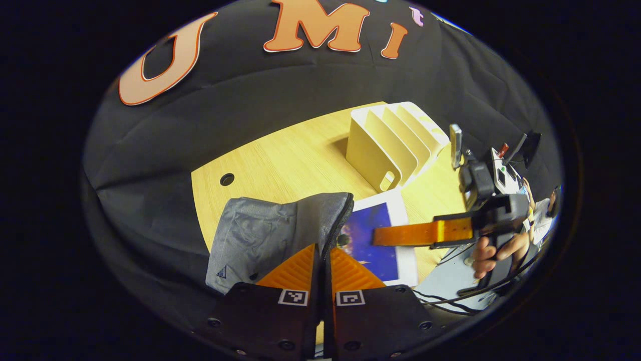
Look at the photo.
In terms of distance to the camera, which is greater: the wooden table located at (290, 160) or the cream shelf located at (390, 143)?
the wooden table
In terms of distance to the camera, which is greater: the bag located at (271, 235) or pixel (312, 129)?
pixel (312, 129)
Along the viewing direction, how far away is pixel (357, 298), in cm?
6.2 centimetres
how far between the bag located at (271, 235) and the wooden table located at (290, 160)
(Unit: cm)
29.8 centimetres
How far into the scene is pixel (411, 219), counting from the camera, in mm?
411 millimetres
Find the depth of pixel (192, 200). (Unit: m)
0.506 metres
